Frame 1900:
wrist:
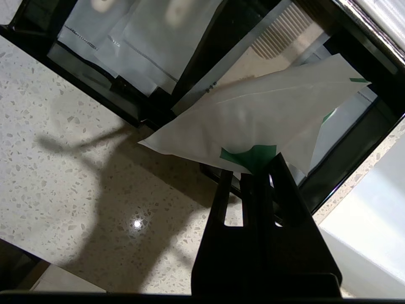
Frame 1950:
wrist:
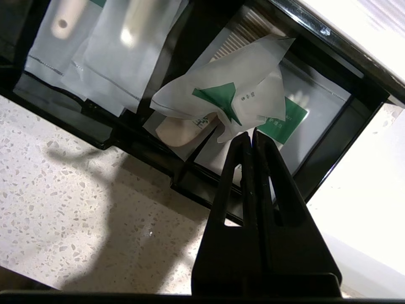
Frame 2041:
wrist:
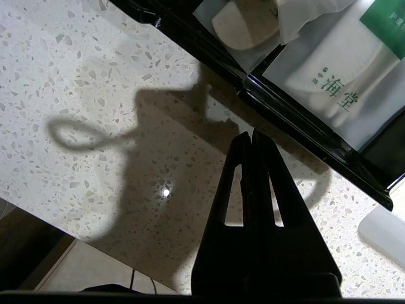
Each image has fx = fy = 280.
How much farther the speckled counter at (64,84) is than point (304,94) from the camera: 3.8 cm.
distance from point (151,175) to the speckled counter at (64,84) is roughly 7.5 cm
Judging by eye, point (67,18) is 15.5 cm from the camera.
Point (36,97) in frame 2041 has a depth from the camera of 17.5 cm.
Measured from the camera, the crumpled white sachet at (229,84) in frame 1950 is 15.4 cm away.
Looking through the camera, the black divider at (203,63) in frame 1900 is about 18.4 cm away.
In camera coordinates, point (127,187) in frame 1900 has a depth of 23.0 cm.
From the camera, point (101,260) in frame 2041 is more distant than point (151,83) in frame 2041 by 116.8 cm.
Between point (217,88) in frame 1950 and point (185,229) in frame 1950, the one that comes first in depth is point (217,88) in frame 1950.
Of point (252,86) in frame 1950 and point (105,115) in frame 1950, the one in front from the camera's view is point (252,86) in frame 1950.
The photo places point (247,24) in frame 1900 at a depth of 17.4 cm.
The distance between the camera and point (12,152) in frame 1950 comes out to 22.4 cm.
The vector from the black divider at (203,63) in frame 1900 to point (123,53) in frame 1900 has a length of 5.0 cm.
